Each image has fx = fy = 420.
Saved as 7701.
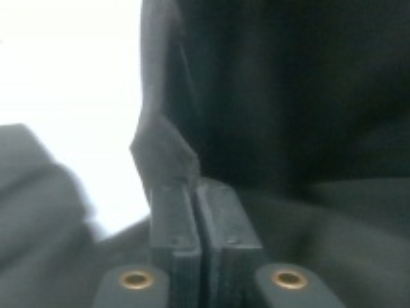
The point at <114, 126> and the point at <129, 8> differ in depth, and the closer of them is the point at <114, 126>.
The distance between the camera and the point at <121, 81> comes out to 35.0cm.
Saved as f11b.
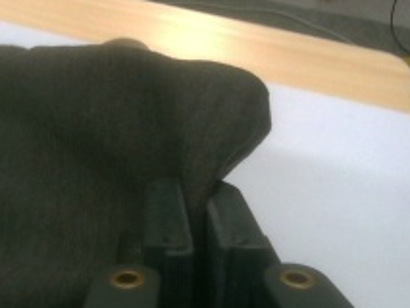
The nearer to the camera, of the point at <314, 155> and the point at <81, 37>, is the point at <314, 155>.
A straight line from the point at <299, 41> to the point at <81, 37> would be 20.4cm long.
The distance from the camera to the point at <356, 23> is 160.1cm.
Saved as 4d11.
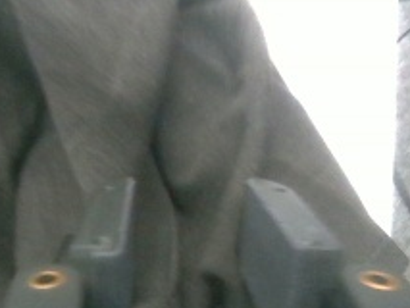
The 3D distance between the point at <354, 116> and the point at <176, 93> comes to 8.9cm.
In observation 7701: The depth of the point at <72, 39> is 38.3cm.
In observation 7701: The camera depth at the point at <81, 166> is 29.3cm.
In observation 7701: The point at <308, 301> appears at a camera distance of 6.6cm.
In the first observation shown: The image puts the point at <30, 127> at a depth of 31.1cm.
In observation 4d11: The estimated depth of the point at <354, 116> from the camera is 18.7cm.
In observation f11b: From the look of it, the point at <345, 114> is 34.2cm from the camera.
